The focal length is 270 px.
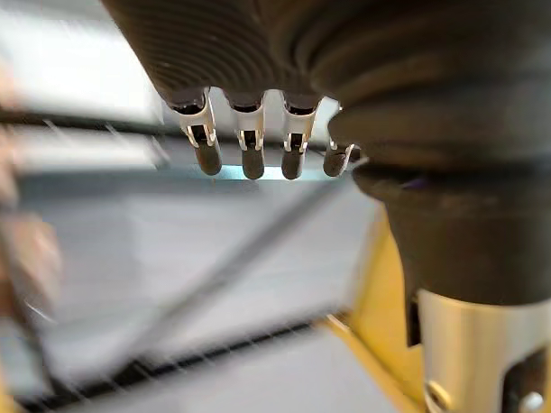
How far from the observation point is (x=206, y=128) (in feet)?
0.48

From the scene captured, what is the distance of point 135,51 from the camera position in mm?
75

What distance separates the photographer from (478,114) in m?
0.04

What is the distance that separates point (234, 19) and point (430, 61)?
0.136 feet

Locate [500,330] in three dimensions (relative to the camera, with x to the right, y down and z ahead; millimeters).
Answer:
(42, 23, 50)

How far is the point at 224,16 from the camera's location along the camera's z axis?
6.1cm

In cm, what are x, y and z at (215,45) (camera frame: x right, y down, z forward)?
(-1.5, -4.0, 6.9)

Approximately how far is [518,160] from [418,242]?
0.073 ft

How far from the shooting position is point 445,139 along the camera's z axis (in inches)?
1.89

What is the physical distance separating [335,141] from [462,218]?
1.40 inches

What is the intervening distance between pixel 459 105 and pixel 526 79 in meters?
0.01

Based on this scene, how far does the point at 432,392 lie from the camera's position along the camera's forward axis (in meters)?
0.06

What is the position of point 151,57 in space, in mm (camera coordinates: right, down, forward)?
(-33, -40, 75)

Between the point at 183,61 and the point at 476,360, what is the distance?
0.10 m

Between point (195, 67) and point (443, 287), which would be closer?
point (443, 287)

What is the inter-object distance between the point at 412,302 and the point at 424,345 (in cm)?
1.0

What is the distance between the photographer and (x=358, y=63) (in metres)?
0.06

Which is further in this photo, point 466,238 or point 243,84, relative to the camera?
point 243,84

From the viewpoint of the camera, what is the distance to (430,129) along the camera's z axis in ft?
0.16

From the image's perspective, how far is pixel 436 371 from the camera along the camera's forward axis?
60 mm

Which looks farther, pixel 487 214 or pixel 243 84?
pixel 243 84
